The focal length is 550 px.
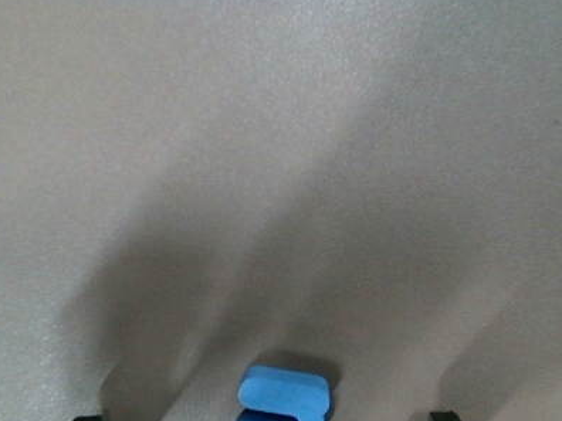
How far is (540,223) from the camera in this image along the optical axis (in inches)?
5.55

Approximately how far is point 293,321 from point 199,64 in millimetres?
71

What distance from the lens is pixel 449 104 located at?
137 millimetres

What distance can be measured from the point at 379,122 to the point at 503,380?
0.079 metres

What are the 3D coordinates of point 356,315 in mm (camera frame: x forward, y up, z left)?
(147, -28, -21)

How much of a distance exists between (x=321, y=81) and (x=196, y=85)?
0.031 m

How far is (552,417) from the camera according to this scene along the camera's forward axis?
5.86 inches

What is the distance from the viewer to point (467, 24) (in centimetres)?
13.4

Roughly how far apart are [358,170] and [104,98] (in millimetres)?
67

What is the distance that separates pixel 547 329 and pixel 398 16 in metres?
0.092

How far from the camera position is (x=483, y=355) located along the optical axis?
0.147 m

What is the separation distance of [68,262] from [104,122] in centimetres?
3.8

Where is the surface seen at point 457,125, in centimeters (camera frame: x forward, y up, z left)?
(13.8, 2.2, -4.5)

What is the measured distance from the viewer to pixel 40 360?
0.151 m

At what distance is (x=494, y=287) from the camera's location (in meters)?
0.144

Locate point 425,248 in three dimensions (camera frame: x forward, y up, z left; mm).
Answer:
(143, -10, -38)

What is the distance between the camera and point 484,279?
144 mm

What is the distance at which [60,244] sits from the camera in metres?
0.146
